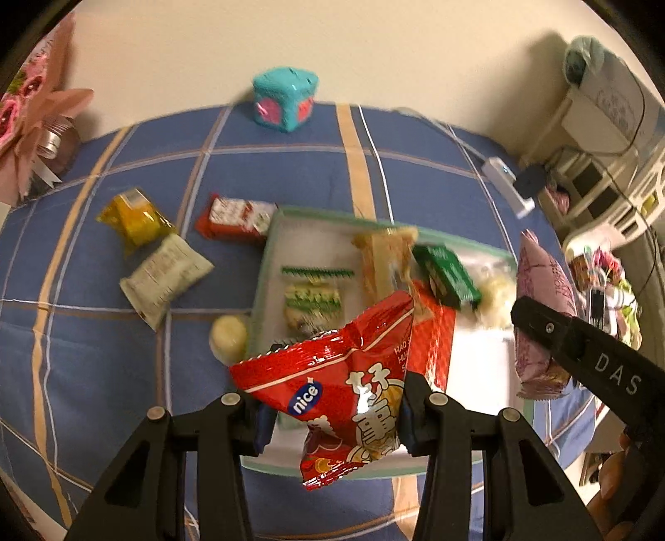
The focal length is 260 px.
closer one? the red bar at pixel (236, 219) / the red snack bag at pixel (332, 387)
the red snack bag
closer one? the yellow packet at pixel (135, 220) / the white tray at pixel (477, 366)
the yellow packet
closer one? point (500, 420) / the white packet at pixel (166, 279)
point (500, 420)
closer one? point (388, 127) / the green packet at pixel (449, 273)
the green packet at pixel (449, 273)
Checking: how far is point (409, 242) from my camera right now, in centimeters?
approximately 23.1 centimeters
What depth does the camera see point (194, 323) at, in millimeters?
approximately 209 millimeters
